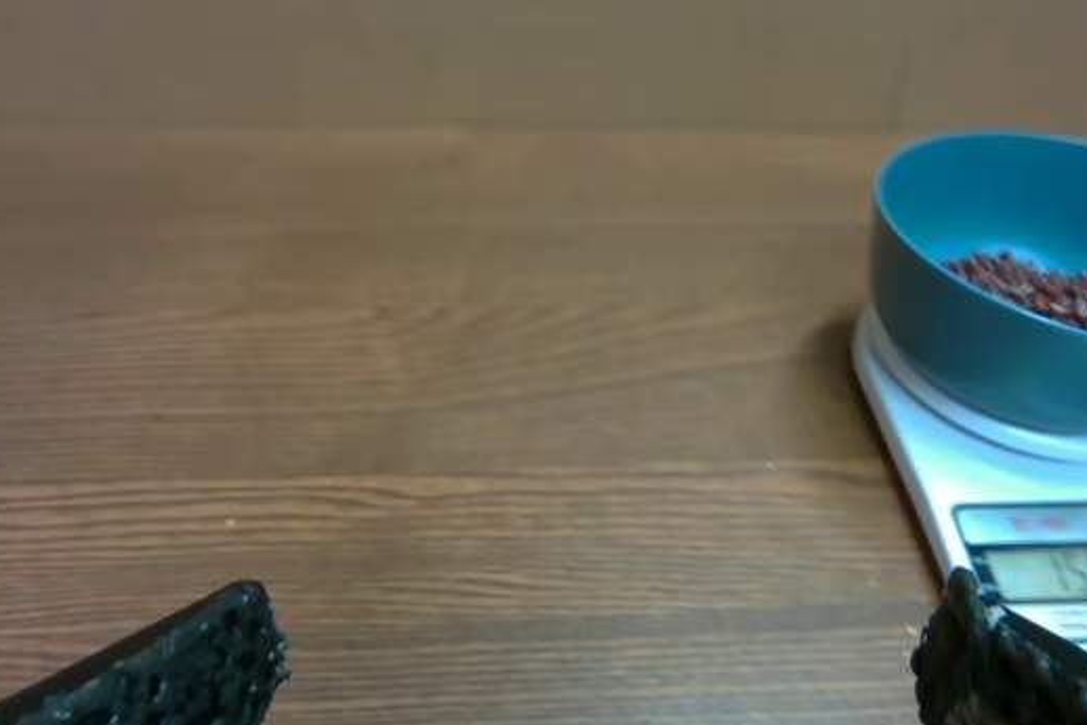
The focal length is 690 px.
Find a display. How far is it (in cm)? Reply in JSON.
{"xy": [1058, 574], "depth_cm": 25.8}
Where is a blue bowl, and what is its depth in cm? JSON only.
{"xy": [1067, 200], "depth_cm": 34.7}
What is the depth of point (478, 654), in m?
0.245
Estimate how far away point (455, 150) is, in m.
0.536
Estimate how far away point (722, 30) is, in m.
0.543
